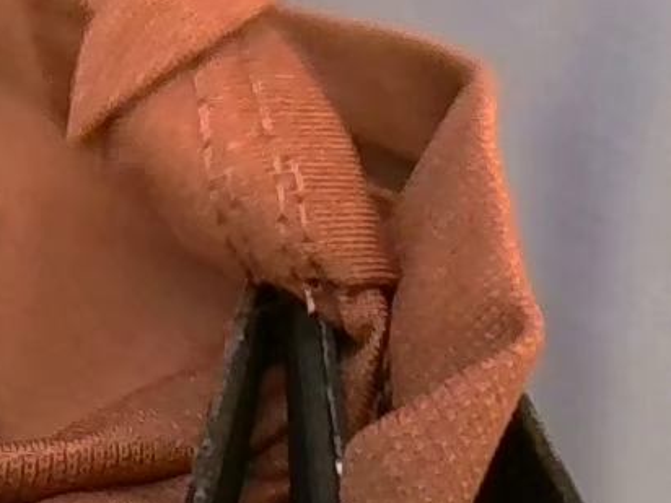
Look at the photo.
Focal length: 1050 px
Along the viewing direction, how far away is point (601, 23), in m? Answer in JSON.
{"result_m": 0.266}
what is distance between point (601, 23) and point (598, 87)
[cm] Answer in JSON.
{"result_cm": 1.7}
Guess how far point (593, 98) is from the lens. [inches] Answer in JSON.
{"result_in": 10.2}
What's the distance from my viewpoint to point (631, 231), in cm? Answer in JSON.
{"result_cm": 25.6}
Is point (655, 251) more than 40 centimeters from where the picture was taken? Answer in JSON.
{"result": false}
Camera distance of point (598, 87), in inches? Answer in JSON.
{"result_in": 10.3}
